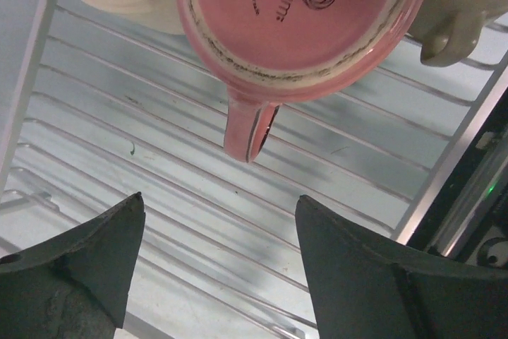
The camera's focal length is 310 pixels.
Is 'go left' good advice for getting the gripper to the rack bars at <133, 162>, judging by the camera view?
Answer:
yes
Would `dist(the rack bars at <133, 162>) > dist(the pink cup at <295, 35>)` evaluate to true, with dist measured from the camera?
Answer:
yes
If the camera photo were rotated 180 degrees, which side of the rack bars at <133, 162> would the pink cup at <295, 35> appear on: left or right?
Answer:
left
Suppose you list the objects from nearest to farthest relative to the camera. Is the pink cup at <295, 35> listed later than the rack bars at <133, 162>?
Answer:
no
